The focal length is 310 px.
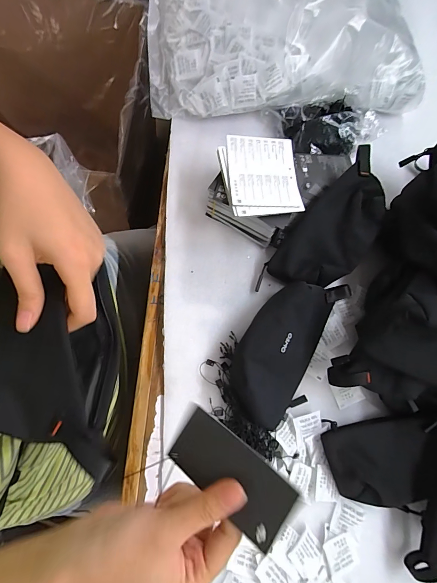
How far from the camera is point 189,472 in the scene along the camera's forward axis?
8.62 inches

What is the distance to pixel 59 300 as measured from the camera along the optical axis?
23.6cm

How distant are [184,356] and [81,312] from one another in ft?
0.596

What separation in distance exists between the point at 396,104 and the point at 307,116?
198 millimetres

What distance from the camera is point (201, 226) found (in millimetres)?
441

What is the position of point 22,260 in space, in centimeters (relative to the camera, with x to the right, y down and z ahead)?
(-14.1, -2.2, 22.0)

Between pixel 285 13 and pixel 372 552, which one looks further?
pixel 285 13

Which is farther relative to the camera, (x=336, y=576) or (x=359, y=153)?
(x=359, y=153)

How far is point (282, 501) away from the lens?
191 mm

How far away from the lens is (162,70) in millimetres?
469

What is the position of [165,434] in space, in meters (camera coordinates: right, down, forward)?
(-0.064, 0.172, 0.367)

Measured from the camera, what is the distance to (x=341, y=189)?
43.2cm

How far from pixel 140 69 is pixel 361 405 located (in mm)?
823

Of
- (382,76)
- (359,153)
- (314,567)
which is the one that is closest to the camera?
(314,567)

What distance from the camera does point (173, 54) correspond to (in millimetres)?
461

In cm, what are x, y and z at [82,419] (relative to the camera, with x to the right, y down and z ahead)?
(-10.0, 9.4, 22.4)

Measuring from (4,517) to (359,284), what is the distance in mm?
520

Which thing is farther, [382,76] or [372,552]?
[382,76]

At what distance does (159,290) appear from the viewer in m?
0.413

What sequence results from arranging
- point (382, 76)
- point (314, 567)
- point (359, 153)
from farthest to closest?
point (382, 76) → point (359, 153) → point (314, 567)

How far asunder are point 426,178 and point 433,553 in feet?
1.549

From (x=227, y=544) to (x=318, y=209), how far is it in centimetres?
39.2

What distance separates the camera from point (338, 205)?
43.0 centimetres
